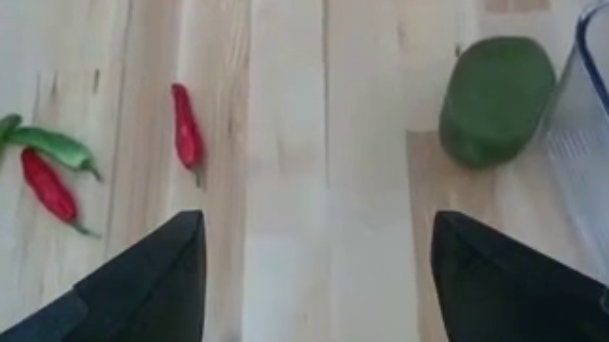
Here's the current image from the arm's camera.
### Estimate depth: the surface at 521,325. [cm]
7.9 centimetres.

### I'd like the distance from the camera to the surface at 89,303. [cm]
7.1 centimetres.

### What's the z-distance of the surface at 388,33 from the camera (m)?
0.364 metres.

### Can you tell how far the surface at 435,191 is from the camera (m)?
0.333 metres.

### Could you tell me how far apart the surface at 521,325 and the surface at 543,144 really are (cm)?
28.0 centimetres.

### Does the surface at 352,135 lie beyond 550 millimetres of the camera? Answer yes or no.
No.

